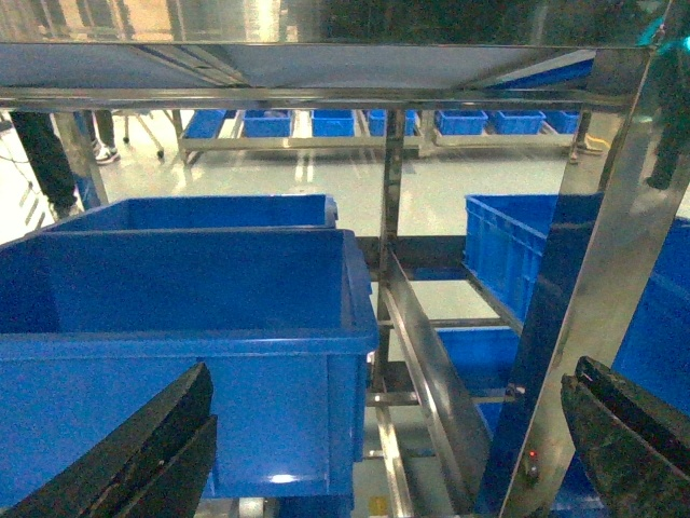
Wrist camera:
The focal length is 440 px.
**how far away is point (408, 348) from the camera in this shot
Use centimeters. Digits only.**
71

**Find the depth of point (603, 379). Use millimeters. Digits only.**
91

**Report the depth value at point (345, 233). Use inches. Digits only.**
24

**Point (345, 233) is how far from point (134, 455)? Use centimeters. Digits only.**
55

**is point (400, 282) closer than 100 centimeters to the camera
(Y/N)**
Y

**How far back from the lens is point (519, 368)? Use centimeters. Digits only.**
28

